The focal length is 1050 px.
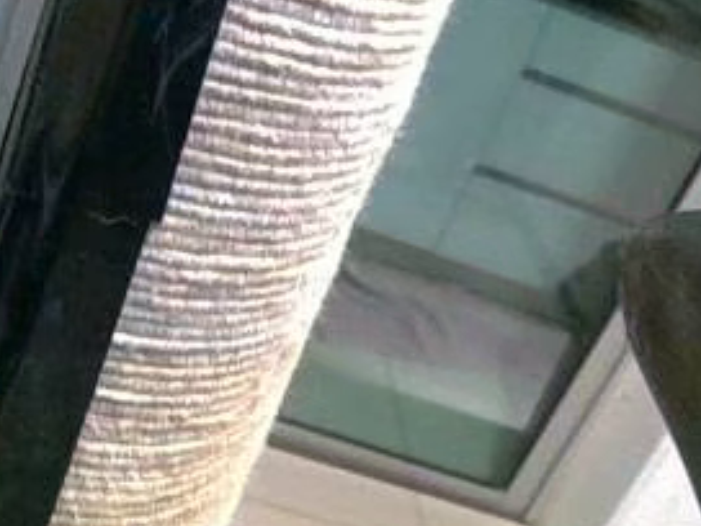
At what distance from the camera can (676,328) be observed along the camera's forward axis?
9.7 centimetres

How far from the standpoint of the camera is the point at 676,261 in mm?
97

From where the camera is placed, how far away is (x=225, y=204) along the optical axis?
0.09 m

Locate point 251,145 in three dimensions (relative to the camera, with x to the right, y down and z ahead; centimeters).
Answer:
(-0.8, -1.0, 8.6)

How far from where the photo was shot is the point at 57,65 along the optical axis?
0.08 m

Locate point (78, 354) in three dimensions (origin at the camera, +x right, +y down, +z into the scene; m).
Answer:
(-0.024, 0.008, 0.091)

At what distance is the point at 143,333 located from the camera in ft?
0.31

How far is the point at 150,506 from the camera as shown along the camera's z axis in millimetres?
105

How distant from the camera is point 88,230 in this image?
0.09 meters

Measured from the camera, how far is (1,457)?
0.09 m

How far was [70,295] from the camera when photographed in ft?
0.29

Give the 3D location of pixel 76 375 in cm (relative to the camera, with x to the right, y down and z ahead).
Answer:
(-2.4, 1.0, 9.2)
